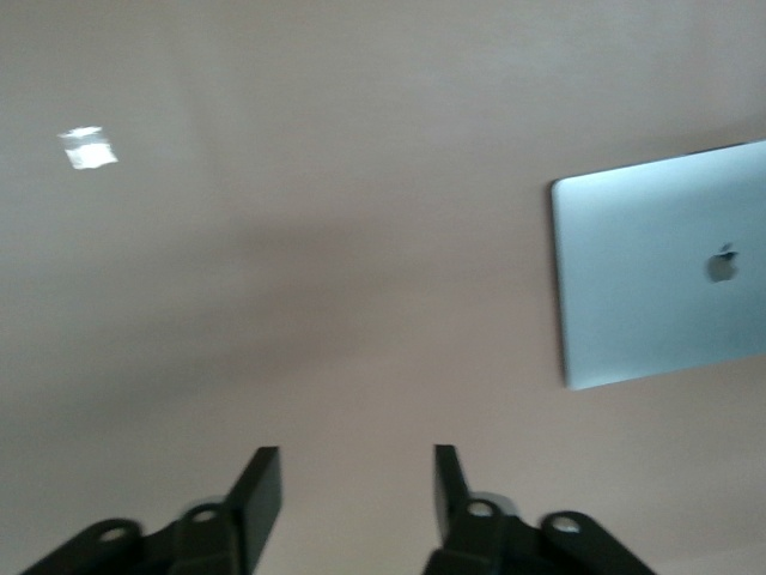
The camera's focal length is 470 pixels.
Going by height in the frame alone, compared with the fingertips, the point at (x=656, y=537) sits lower.
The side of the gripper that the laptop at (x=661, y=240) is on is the right.
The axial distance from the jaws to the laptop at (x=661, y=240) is 27.3 centimetres.
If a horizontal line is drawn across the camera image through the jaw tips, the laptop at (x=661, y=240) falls above it.
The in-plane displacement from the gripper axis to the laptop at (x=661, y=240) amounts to 26.5 centimetres to the right and 8.8 centimetres up.
